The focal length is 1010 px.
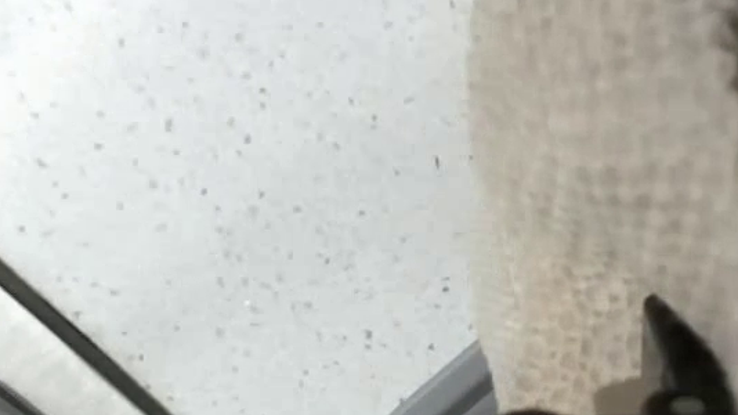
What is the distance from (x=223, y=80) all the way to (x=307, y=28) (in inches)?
1.26

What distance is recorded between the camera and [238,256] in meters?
0.344

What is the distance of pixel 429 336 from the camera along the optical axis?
0.341 metres

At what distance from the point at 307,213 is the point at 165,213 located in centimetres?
4.7

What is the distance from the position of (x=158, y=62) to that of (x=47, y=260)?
0.259 feet

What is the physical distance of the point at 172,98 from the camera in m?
0.333

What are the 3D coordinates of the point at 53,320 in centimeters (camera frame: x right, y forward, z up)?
(-10.5, 36.1, -3.9)

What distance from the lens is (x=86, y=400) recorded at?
1.202ft

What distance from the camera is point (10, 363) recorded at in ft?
1.202

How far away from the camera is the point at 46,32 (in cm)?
33.4

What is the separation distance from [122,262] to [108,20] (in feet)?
0.258

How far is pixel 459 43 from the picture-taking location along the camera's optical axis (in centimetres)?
31.3

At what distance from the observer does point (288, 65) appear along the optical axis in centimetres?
32.4

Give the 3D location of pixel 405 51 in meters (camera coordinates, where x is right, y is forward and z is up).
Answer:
(0.012, 0.317, 0.048)

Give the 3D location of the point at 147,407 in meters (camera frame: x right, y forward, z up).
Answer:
(-0.076, 0.364, -0.070)

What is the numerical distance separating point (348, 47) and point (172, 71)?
0.184 ft

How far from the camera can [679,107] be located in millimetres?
133

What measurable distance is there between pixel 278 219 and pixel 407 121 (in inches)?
2.13
